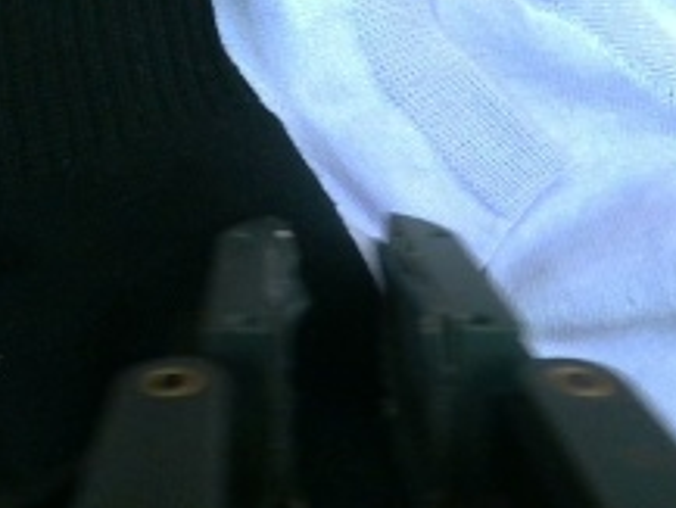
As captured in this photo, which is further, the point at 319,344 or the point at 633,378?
the point at 633,378

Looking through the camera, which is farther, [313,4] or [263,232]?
[313,4]

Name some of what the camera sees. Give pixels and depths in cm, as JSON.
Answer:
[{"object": "black sock", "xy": [1, 123], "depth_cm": 9.6}]

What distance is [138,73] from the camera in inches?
4.07

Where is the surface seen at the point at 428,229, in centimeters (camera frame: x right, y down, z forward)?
(1.3, -0.4, 10.4)

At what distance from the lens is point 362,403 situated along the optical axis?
0.283 feet

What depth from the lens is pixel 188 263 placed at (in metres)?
0.095

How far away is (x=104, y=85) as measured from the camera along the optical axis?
10.1 cm

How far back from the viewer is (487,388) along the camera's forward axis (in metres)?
0.075

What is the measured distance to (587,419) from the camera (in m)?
0.064

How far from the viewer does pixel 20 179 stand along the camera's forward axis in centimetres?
9.4

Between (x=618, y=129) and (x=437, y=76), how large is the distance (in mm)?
35

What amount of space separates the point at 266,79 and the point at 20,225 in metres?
0.051

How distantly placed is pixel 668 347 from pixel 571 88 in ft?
0.163

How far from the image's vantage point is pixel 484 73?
0.129 m

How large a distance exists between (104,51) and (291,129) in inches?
1.37

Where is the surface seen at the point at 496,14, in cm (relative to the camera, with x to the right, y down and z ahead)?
(3.0, -4.6, 13.1)
